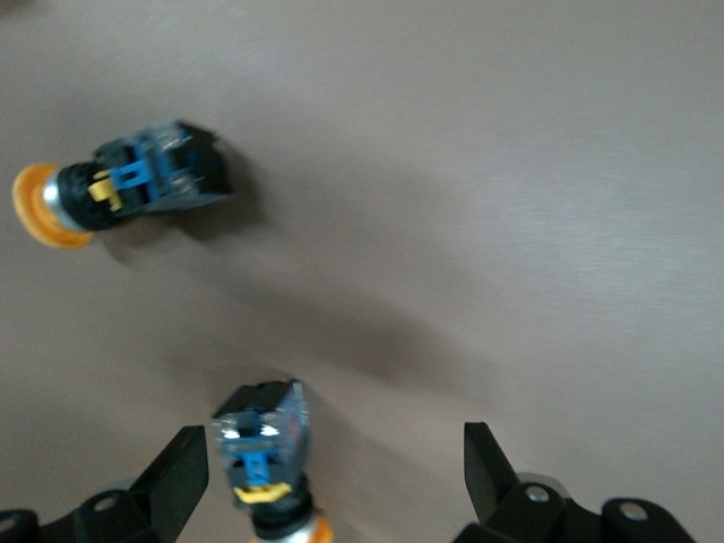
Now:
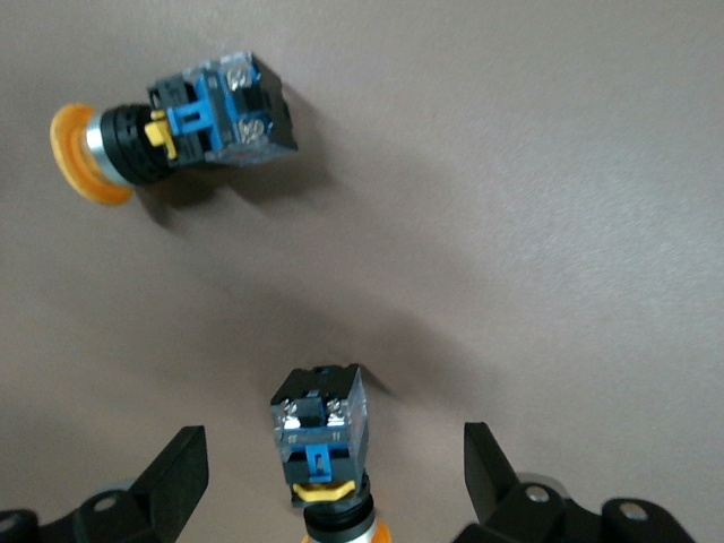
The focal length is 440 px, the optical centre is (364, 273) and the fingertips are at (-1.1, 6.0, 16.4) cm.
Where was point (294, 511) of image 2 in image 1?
[241, 512]
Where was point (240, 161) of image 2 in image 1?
[179, 207]
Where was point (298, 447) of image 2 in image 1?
[236, 455]
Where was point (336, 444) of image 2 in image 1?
[270, 451]
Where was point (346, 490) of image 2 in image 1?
[283, 492]
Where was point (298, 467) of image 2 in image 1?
[237, 472]
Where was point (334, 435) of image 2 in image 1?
[268, 444]
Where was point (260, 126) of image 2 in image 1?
[191, 179]
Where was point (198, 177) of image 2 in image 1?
[148, 220]
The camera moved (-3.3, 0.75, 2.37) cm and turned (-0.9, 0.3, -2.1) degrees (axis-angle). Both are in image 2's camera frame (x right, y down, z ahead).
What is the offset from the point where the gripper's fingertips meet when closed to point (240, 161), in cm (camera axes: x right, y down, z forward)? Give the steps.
Match in image 1: (179, 207)
Lens distortion: small
Without the rotation = (179, 207) rotated by (0.9, -0.3, 2.1) degrees = (178, 193)
Shift in x = 178 − 240 = -62 px
Pixels from centre = 178 − 364 = -186 px
Depth = (focal length × move right − pixels from centre × move ahead) ÷ shift = (440 × (-3.3) − (-186) × 2.37) ÷ (-62) = (-1452 − (-440.82)) ÷ (-62) = -1011.18 ÷ (-62) = 16.3 cm
Right of the camera = (x − centre x) × depth ÷ focal length = (240 − 364) × 16.3 ÷ 440 = -4.6 cm
Down from the camera = (y − centre y) × depth ÷ focal length = (161 − 273) × 16.3 ÷ 440 = -4.1 cm
Offset = (right, down, depth) − fingertips = (-4.6, -4.1, 16.3) − (-1.1, 6.0, 16.4) = (-3.5, -10.1, -0.1) cm
Between the fingers? no
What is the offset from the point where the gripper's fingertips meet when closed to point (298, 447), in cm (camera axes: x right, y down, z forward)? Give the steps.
Match in image 1: (236, 455)
Lens distortion: small
Without the rotation = (236, 455) rotated by (0.9, -0.3, 2.1) degrees = (228, 442)
Shift in x = 228 − 298 = -70 px
Pixels from centre = 228 − 364 = -136 px
Depth = (focal length × move right − pixels from centre × move ahead) ÷ shift = (440 × (-3.3) − (-136) × 2.37) ÷ (-70) = (-1452 − (-322.32)) ÷ (-70) = -1129.68 ÷ (-70) = 16.1 cm
Right of the camera = (x − centre x) × depth ÷ focal length = (298 − 364) × 16.1 ÷ 440 = -2.4 cm
Down from the camera = (y − centre y) × depth ÷ focal length = (447 − 273) × 16.1 ÷ 440 = 6.4 cm
Offset = (right, down, depth) − fingertips = (-2.4, 6.4, 16.1) − (-1.1, 6.0, 16.4) = (-1.3, 0.4, -0.3) cm
Between the fingers? yes
